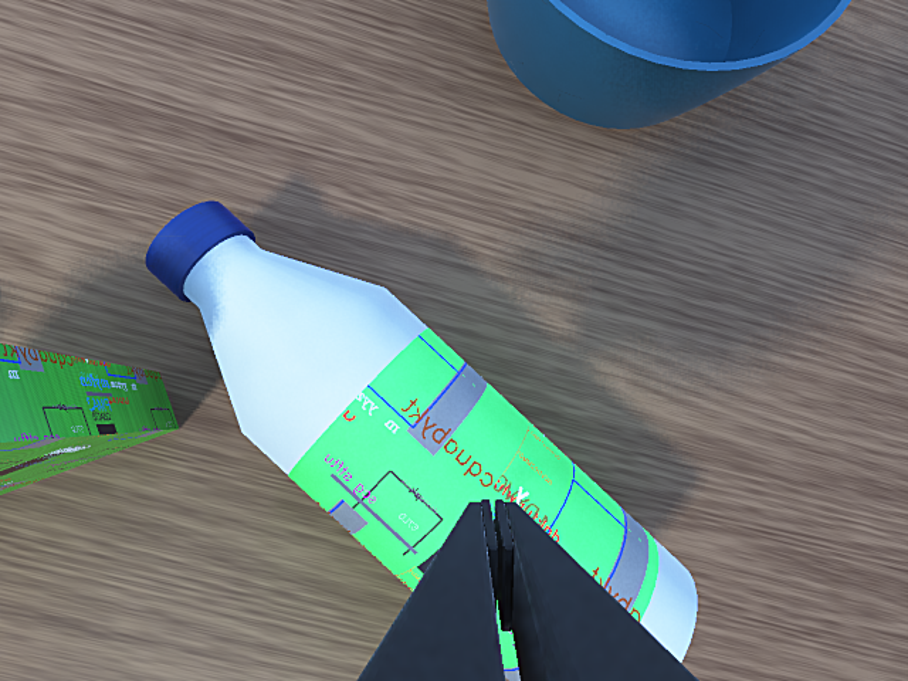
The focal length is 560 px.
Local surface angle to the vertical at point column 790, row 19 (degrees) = 12°
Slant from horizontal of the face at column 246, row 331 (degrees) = 32°
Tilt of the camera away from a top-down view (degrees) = 10°
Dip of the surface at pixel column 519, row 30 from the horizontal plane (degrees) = 77°
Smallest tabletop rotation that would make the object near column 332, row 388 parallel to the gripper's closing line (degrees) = 42°
